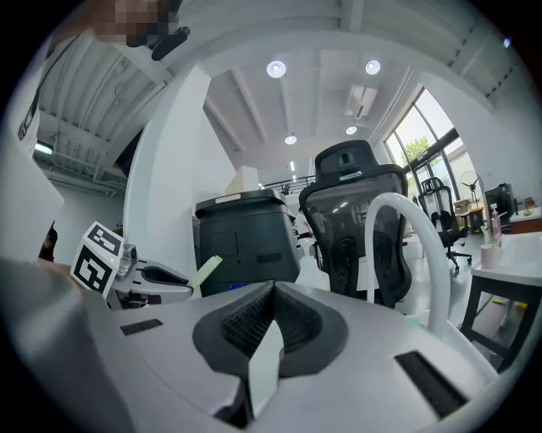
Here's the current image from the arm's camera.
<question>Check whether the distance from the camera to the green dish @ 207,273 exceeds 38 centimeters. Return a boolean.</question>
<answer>False</answer>
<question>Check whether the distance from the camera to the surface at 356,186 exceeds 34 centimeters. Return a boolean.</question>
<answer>True</answer>
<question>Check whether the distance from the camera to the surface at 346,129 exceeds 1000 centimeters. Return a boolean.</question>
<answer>False</answer>
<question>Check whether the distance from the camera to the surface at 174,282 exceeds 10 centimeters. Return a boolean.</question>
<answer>True</answer>
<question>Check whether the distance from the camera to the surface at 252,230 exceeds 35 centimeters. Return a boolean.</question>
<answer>True</answer>
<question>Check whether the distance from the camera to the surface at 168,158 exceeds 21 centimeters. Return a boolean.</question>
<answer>True</answer>
